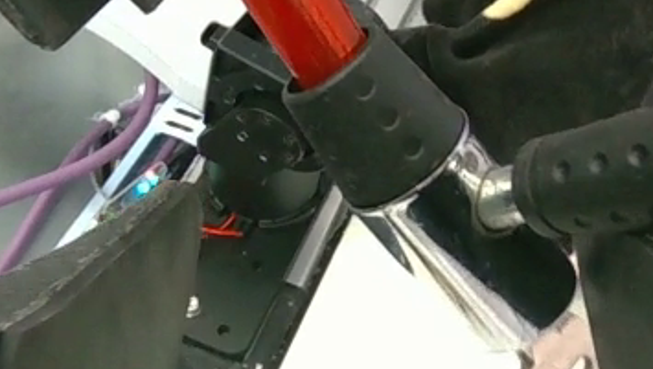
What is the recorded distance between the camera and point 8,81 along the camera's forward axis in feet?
1.629

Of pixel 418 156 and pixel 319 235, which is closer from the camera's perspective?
pixel 418 156

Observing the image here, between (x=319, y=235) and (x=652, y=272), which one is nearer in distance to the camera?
(x=652, y=272)

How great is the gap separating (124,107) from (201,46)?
0.500ft

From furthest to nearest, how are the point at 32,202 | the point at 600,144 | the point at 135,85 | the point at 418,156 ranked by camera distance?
the point at 135,85
the point at 32,202
the point at 418,156
the point at 600,144

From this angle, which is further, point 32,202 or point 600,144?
point 32,202

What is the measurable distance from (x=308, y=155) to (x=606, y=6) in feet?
0.536

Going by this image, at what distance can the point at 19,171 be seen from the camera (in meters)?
0.463

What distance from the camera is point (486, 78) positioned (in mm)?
415

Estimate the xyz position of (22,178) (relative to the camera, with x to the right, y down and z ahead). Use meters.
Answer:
(-0.168, -0.004, 0.460)

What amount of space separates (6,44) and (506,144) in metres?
0.319

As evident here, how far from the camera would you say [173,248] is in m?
0.135

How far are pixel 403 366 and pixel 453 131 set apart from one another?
32.0 centimetres

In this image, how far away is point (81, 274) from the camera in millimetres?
101

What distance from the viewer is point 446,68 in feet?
1.438

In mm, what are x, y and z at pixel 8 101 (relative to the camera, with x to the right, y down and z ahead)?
(-189, -50, 489)

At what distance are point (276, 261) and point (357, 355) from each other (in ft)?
0.219

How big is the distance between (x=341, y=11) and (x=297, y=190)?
0.308 meters

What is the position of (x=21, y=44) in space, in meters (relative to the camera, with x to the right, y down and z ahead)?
(-0.192, -0.089, 0.513)

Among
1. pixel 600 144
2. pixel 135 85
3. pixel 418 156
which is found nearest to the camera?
pixel 600 144

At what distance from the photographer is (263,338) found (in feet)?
1.389

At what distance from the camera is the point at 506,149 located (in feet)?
1.356

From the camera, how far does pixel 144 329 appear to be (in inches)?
4.79
